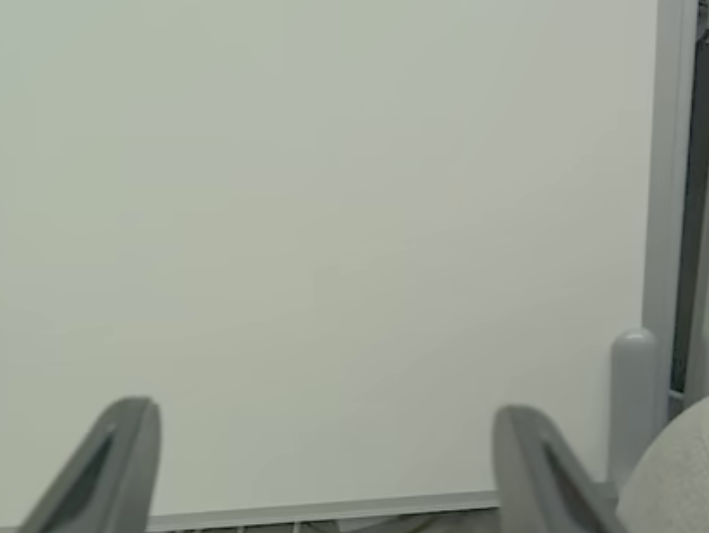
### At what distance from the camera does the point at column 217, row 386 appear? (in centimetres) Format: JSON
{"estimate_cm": 77.8}

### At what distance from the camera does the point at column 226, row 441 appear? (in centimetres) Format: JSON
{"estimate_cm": 79.8}

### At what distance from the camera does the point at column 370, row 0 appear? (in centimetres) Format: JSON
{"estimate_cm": 66.7}

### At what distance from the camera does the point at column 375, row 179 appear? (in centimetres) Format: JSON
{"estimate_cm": 71.2}

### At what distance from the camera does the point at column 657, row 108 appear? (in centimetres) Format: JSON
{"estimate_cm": 69.0}

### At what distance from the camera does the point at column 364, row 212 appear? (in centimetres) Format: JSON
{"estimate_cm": 72.2}

